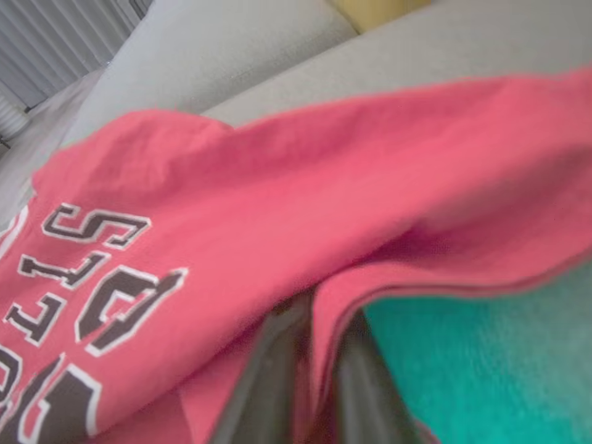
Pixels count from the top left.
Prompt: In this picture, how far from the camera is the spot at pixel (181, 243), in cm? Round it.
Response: 15 centimetres

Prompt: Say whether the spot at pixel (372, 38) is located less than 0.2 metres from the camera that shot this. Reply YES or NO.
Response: NO

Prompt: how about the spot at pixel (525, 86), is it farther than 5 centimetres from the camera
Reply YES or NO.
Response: YES

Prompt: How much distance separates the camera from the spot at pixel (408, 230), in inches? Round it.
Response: 4 inches

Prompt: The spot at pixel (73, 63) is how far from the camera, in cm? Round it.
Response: 316 centimetres

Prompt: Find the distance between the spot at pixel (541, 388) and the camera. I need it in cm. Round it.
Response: 7 centimetres

